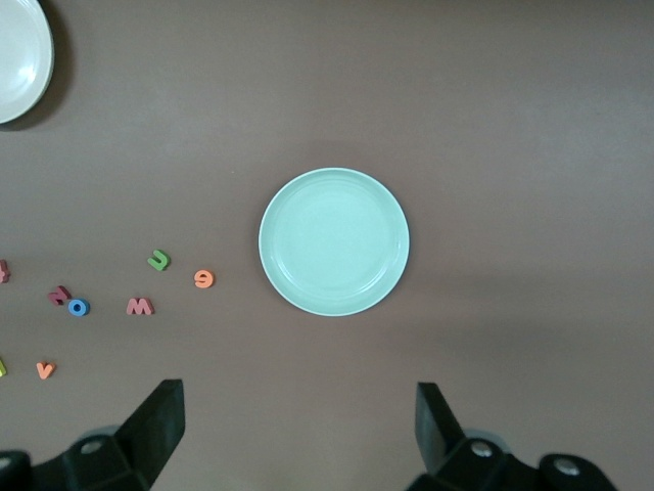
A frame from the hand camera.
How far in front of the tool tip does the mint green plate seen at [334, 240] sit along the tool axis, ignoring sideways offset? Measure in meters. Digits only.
0.384

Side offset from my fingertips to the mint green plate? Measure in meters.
right: 0.021

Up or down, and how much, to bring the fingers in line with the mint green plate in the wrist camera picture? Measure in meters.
up: 0.024

